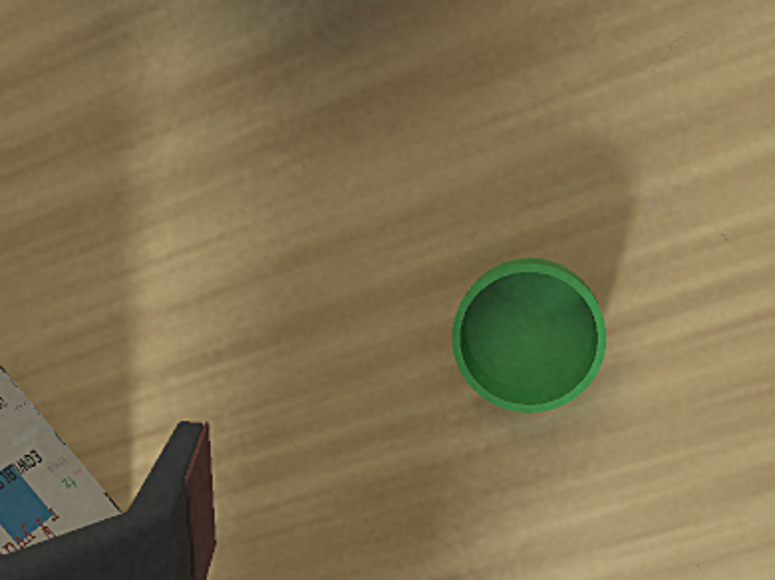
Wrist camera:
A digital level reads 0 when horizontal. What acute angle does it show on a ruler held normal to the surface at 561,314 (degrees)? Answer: 90 deg.
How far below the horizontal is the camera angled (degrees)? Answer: 76 deg.
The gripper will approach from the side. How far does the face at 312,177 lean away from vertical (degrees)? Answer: 90 deg.
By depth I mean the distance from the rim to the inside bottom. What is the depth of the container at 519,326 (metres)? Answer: 0.012 m.
